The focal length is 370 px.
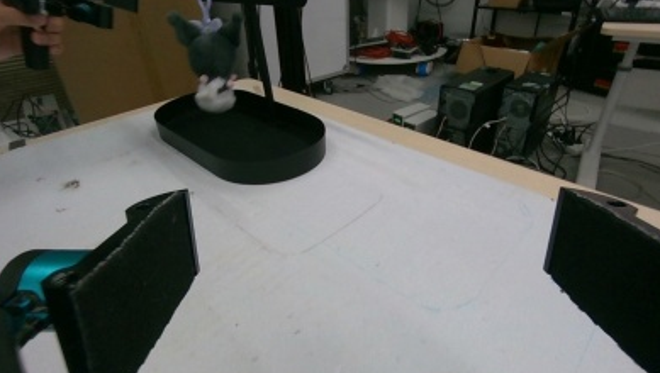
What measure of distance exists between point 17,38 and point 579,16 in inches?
115.46

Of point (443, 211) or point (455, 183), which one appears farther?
point (455, 183)

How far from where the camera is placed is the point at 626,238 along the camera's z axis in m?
0.07

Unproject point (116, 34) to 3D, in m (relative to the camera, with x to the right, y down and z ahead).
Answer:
(-1.012, -0.719, 1.738)

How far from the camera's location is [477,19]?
2984mm

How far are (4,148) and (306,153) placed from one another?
46.4cm

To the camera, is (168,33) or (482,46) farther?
(482,46)

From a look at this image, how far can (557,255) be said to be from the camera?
8.4 centimetres

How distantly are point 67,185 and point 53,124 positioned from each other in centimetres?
184.6

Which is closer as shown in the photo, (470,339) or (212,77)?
(470,339)

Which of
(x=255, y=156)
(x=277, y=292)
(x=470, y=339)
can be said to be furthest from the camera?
(x=255, y=156)

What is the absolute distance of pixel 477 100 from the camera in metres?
1.52

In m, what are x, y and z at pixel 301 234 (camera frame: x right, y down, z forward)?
(-0.027, 0.045, 0.345)

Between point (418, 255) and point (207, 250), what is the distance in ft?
0.61

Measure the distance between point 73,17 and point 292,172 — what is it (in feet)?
0.89

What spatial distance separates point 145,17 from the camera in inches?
70.13

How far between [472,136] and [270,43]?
1114 millimetres

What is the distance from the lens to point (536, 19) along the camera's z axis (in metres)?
2.68

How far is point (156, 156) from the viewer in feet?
1.61

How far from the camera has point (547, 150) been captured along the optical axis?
1772 mm

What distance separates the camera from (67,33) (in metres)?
1.65

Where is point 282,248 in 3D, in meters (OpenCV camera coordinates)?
(-0.042, 0.055, 0.329)

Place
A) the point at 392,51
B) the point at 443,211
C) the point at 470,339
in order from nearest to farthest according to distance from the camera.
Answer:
the point at 470,339, the point at 443,211, the point at 392,51
